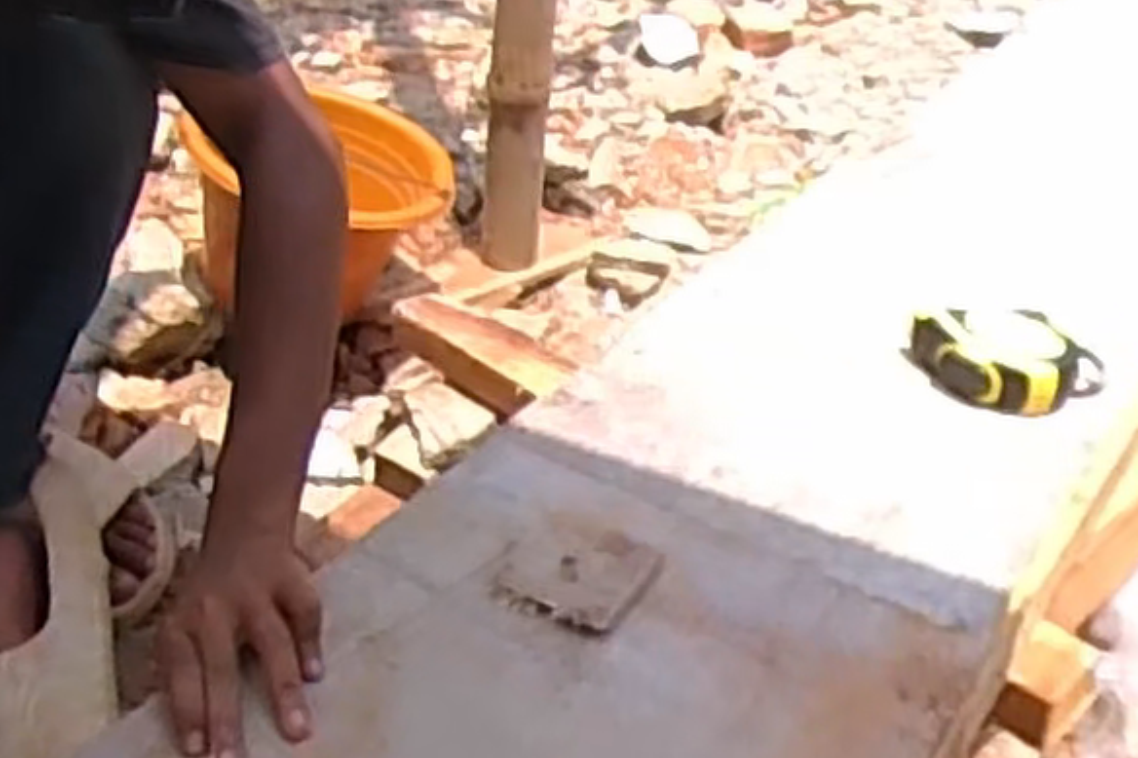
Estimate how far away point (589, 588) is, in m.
0.779
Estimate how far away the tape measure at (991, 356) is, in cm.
95.8
